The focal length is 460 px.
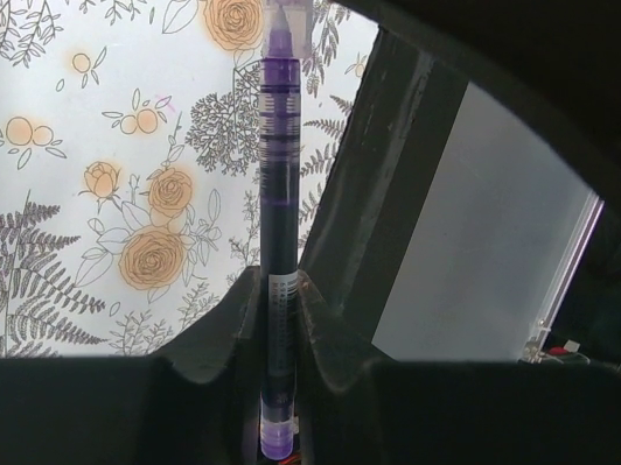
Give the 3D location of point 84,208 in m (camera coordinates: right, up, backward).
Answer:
(-0.117, 0.013, -0.229)

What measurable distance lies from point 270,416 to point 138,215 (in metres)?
0.16

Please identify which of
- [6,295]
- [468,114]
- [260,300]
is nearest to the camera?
[260,300]

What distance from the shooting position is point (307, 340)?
8.8 centimetres

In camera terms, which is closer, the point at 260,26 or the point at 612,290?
the point at 260,26

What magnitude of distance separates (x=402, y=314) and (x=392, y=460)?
1.437 feet

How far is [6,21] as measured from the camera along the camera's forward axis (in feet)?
0.60

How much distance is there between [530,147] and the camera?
515mm

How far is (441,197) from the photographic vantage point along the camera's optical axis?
1.425 feet

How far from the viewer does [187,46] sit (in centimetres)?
23.6

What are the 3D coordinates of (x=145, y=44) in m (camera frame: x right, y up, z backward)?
(-0.083, 0.095, -0.222)

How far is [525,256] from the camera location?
0.60m

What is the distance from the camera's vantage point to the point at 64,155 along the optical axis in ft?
0.70

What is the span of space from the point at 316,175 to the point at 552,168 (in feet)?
1.24

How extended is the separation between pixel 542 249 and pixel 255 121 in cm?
50.0

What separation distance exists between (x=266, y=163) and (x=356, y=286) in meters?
0.30

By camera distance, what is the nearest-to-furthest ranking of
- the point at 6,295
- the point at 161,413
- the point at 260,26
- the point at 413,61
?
the point at 161,413 < the point at 6,295 < the point at 260,26 < the point at 413,61

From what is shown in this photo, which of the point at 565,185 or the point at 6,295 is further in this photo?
the point at 565,185

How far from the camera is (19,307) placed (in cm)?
22.4

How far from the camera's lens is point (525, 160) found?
0.52 m

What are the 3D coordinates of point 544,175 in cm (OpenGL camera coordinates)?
(27.8, 6.8, -56.0)

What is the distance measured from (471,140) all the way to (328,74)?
0.630 feet
